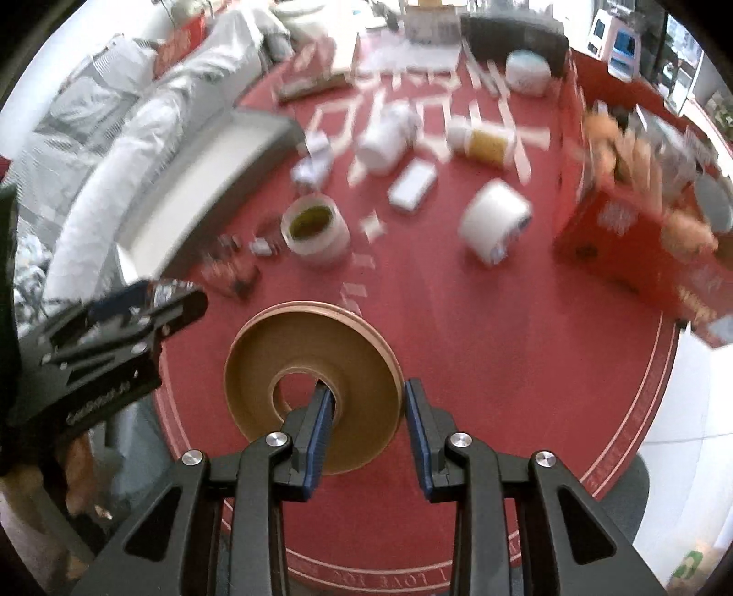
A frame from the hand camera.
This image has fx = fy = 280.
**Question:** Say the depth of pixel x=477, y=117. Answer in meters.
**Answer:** 0.250

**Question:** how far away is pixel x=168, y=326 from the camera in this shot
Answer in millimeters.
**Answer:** 123

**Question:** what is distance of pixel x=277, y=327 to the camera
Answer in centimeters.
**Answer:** 11.4

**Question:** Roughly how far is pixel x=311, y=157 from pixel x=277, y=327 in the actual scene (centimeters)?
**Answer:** 22.7

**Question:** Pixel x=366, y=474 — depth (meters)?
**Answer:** 0.181

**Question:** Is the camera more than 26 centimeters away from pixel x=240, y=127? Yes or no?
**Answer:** Yes.

